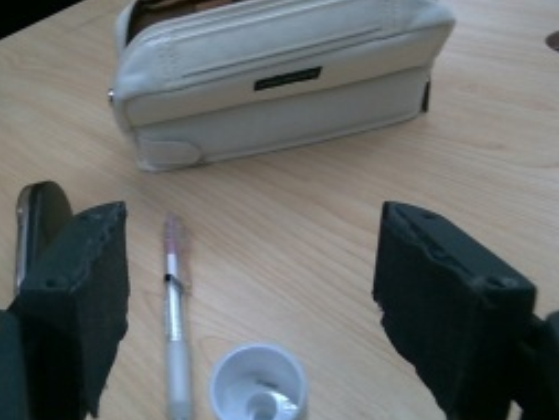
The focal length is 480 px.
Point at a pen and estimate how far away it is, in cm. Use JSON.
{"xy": [173, 233], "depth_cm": 29.0}
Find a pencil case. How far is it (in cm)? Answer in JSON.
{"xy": [281, 47], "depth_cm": 26.1}
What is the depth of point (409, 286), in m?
0.086
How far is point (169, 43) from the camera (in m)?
0.260
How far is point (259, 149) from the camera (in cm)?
33.9
